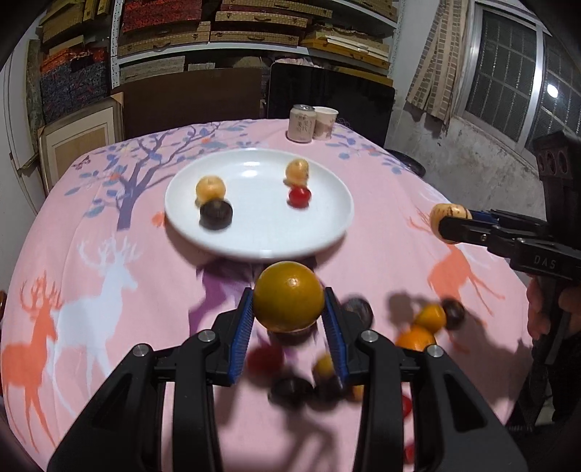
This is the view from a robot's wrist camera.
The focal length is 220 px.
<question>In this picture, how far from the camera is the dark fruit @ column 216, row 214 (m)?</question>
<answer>The depth is 0.250 m.</answer>
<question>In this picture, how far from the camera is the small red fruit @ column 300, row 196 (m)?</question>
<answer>The depth is 0.304 m.</answer>
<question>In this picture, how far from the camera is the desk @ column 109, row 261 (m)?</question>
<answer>The depth is 0.210 m.</answer>
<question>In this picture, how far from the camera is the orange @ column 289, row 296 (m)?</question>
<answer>The depth is 0.098 m.</answer>
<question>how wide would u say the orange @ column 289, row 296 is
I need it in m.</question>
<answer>0.035 m or so.</answer>
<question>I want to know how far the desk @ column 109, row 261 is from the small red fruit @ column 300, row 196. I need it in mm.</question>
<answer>It comes to 269 mm.</answer>
